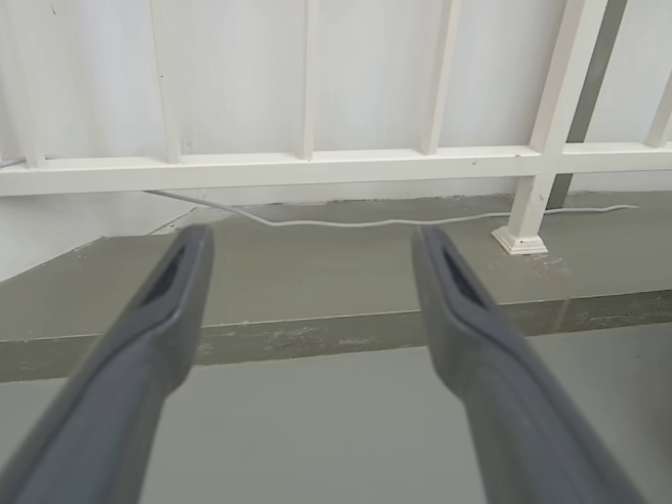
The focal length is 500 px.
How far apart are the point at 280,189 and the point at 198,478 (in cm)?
57.7

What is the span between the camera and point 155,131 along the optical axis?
34.48 inches

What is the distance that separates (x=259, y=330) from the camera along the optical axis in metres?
0.725

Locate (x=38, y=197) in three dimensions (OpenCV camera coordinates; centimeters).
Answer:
(-46.4, -8.5, 73.7)

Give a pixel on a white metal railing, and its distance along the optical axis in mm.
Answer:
(542, 157), 823 mm

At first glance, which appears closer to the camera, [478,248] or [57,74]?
[57,74]

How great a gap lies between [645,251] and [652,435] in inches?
14.84

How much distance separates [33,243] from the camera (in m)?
0.765

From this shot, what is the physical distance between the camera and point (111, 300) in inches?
28.78

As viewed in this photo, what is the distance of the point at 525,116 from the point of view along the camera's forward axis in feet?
3.469

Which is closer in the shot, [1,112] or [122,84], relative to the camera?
[1,112]

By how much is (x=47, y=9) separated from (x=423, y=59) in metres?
0.642

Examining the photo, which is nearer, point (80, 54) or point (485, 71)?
point (80, 54)

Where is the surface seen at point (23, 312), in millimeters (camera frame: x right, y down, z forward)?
(-453, 89, 693)

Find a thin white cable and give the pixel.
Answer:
(358,221)

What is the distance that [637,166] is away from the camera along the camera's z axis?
0.862 metres

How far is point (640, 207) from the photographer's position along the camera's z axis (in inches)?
43.28

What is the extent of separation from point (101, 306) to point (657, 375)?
0.831 metres

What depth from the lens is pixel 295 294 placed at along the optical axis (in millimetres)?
777
